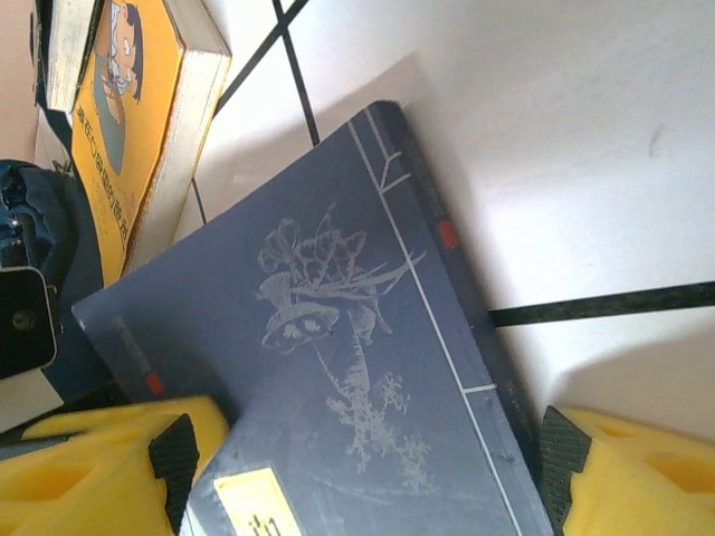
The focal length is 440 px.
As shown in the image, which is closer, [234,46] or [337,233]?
[337,233]

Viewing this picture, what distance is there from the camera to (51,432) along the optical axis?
0.14 m

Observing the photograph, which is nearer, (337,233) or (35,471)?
(35,471)

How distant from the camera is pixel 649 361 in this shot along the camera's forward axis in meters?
0.08

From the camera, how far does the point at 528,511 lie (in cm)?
9.3

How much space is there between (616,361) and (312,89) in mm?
107

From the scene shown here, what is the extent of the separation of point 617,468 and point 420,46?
0.09 meters

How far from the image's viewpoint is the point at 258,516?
0.511 ft

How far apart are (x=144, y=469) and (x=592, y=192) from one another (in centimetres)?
9.2

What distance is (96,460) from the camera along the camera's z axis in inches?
2.75

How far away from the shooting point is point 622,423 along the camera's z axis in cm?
7.9

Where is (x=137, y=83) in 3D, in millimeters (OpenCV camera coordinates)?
(-97, -84, 194)

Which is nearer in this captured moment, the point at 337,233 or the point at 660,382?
the point at 660,382

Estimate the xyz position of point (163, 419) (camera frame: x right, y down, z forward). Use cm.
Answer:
(-3.8, 2.9, 8.6)

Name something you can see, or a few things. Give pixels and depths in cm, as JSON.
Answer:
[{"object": "yellow book", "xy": [134, 123], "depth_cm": 20.6}]

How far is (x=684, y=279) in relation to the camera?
0.07 meters

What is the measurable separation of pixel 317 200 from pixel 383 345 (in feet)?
0.13

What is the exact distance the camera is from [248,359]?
137 mm
